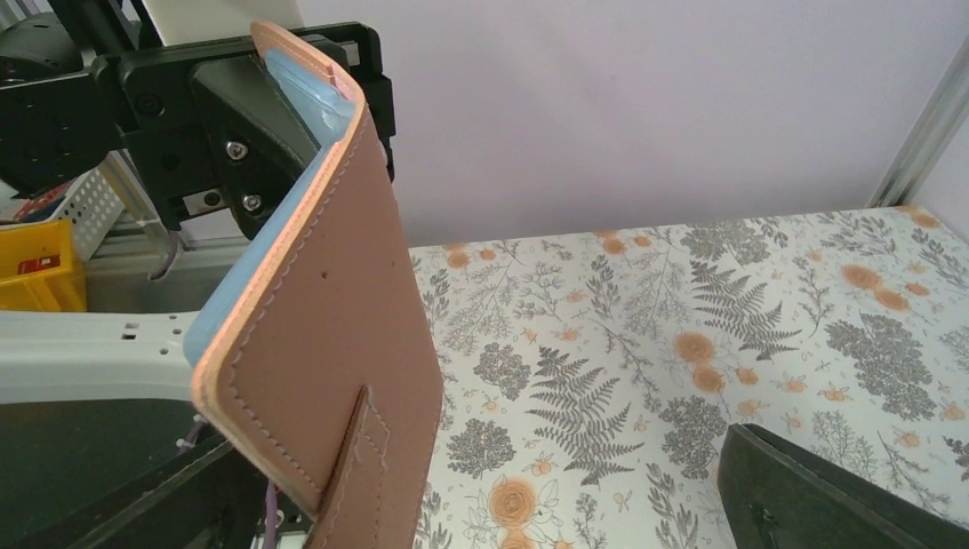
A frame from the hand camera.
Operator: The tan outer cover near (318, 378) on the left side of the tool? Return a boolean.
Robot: true
